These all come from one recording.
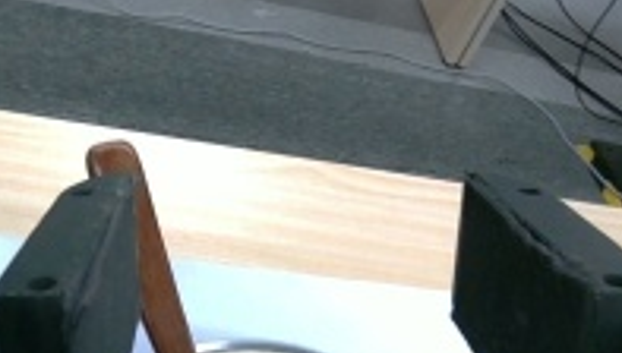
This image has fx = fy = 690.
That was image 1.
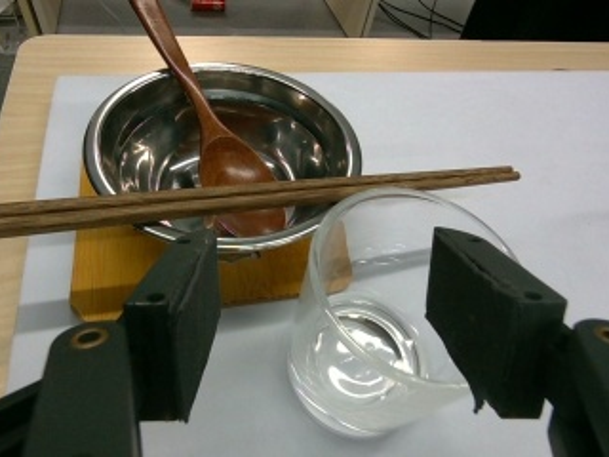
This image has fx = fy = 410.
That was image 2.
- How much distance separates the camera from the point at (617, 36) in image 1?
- 219 cm
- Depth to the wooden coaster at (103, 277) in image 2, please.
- 20 cm
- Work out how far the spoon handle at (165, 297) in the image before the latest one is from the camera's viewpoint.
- 20 cm
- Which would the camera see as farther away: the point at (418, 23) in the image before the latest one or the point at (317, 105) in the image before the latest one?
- the point at (418, 23) in the image before the latest one
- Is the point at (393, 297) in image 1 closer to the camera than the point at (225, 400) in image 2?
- no
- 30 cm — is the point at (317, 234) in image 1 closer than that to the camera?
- no
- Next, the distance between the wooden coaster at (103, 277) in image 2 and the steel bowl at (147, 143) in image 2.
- 8 cm
